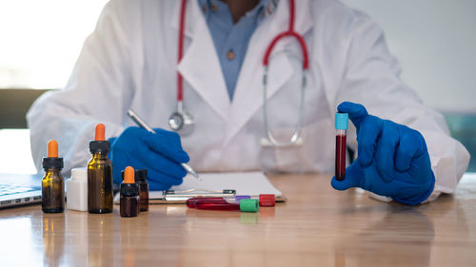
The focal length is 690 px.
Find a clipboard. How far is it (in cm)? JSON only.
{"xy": [217, 187], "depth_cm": 93.8}
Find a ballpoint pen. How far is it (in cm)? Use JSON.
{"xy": [152, 131], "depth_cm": 96.7}
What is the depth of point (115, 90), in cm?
125.7
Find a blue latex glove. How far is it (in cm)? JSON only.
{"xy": [387, 159], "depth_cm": 80.4}
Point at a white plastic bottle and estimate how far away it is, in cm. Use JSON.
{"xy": [77, 190], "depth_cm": 81.4}
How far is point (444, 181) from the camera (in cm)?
93.1
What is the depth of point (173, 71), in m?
1.26
